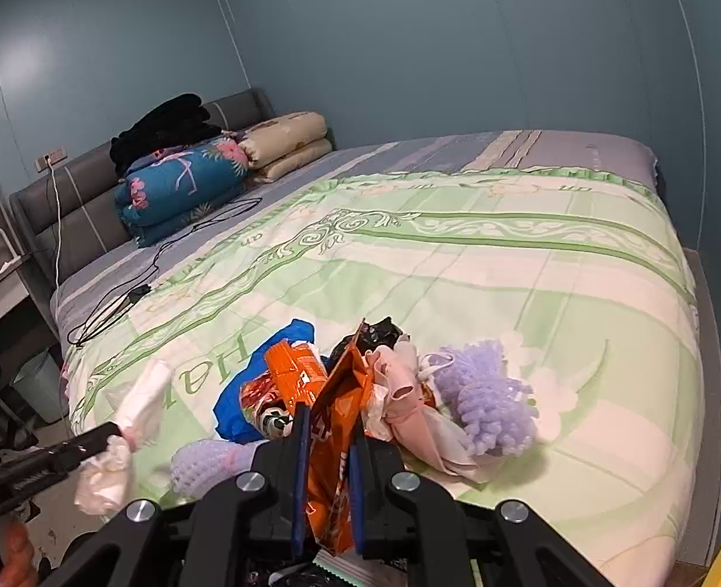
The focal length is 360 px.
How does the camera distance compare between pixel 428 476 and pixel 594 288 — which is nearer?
pixel 428 476

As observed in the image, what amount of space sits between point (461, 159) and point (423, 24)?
0.881m

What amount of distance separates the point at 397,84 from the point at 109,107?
5.545ft

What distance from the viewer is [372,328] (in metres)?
0.282

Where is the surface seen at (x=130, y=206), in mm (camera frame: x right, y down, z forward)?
(-1063, -434, 1390)

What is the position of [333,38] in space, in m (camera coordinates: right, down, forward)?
(-0.114, -1.479, 1.679)

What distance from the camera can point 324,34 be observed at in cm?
169.0

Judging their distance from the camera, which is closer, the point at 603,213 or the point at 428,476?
the point at 428,476

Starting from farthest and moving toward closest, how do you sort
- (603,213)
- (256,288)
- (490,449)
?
(256,288)
(603,213)
(490,449)

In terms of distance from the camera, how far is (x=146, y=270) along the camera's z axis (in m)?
1.087

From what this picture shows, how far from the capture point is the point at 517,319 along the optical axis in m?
0.326

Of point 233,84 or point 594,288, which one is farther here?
point 233,84

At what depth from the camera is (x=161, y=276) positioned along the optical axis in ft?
3.173

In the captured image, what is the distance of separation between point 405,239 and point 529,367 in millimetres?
349

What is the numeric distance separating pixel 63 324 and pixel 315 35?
78.94 inches

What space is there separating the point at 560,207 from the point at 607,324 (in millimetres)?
285

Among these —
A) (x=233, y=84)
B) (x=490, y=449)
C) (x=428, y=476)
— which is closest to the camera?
(x=490, y=449)

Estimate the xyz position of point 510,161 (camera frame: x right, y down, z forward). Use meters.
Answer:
(0.456, -0.400, 0.960)

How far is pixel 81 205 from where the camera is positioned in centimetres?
147.0

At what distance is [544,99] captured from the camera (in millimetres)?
1260

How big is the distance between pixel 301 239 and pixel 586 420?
619 millimetres

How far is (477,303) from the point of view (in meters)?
0.373

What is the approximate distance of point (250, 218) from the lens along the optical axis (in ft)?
3.958
